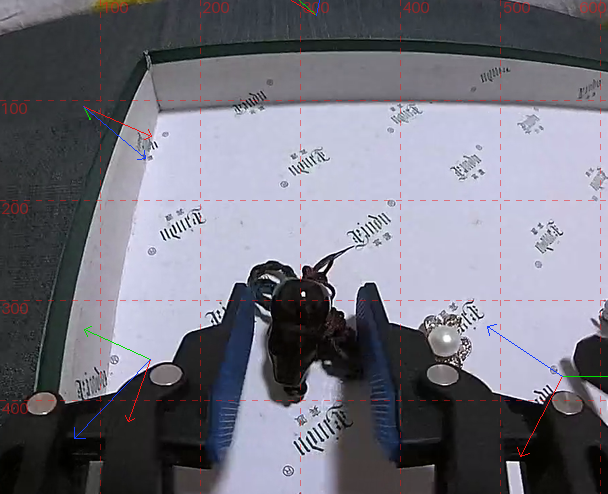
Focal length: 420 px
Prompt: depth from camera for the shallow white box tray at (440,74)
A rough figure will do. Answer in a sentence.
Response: The shallow white box tray at (440,74) sits 0.19 metres from the camera.

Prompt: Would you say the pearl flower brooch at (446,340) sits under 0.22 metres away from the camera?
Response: Yes.

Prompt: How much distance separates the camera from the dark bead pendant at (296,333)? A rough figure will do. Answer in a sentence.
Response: In camera coordinates, the dark bead pendant at (296,333) has a depth of 0.11 metres.

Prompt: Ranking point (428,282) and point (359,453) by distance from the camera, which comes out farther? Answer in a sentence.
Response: In this photo, of point (428,282) and point (359,453), the more distant one is point (428,282).

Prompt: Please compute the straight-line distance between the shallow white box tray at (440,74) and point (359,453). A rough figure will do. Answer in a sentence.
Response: The distance from the shallow white box tray at (440,74) to point (359,453) is 0.17 metres.

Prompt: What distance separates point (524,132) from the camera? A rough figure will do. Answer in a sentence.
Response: From where the picture was taken, point (524,132) is about 0.19 metres away.

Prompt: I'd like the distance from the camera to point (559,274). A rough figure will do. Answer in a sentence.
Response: From the lens, point (559,274) is about 0.14 metres away.

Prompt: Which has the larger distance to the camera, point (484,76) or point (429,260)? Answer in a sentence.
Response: Of point (484,76) and point (429,260), the camera is farther from point (484,76).

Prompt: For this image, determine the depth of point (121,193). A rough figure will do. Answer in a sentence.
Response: The depth of point (121,193) is 0.15 metres.

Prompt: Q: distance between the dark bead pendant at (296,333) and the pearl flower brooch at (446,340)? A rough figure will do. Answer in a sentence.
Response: The real-world distance between the dark bead pendant at (296,333) and the pearl flower brooch at (446,340) is approximately 0.05 metres.

